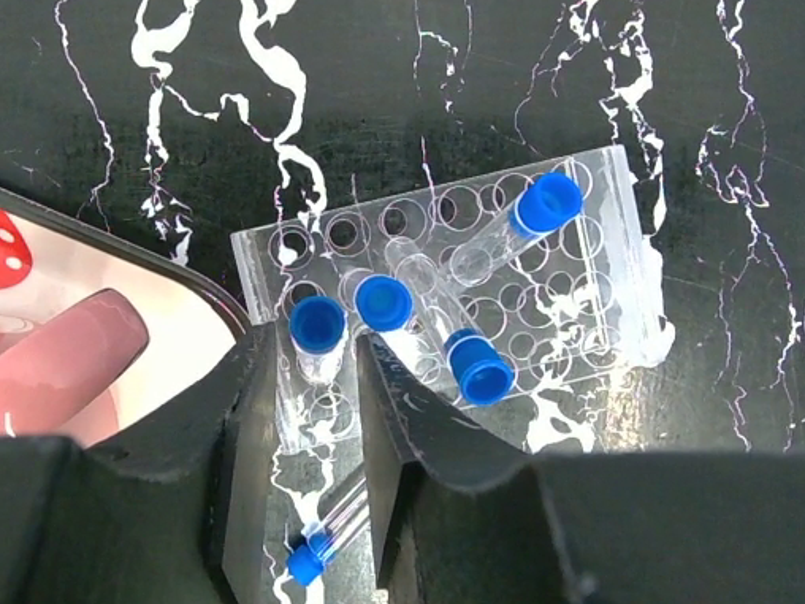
- If the gripper drifted off the blue cap near <384, 305> and ended up over the blue-capped tube near <550, 203>, which way did it drift, left or right? Format: JSON
- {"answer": "right"}
- If you average the pixel positions of the blue-capped tube near <550, 203> and the blue cap near <384, 305>, is the result to the right or left of the blue-capped tube near <550, 203>? Format: JSON
- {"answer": "left"}
